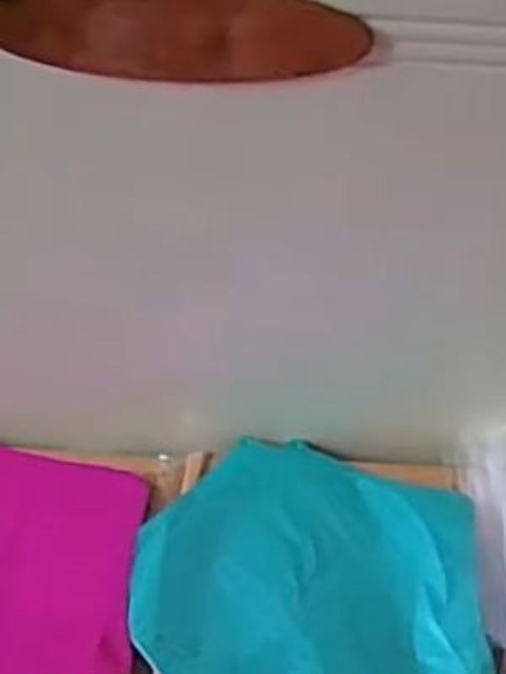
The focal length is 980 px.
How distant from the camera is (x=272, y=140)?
2.430 feet

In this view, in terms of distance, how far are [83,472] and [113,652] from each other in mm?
164

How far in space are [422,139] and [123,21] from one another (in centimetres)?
29.3

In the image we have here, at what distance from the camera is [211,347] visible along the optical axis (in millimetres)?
707

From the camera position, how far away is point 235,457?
0.687 meters

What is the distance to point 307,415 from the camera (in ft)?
2.342

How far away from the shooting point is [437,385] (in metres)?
0.720

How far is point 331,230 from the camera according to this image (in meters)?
0.738

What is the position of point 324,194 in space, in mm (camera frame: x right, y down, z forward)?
(54, -103, 741)

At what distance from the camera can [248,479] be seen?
0.665 meters

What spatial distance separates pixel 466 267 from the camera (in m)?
0.737

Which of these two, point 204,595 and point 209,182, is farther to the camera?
point 209,182

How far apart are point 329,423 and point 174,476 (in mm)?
122

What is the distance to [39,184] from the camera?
0.662 m

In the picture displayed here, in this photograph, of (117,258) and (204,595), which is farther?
(117,258)

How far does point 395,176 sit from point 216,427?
9.02 inches

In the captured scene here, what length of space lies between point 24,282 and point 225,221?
5.89 inches

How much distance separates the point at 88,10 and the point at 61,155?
162 millimetres

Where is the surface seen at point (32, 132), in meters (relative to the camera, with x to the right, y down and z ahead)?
(-0.136, -0.125, 0.655)

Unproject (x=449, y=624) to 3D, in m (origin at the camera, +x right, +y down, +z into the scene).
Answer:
(0.113, 0.164, 0.541)
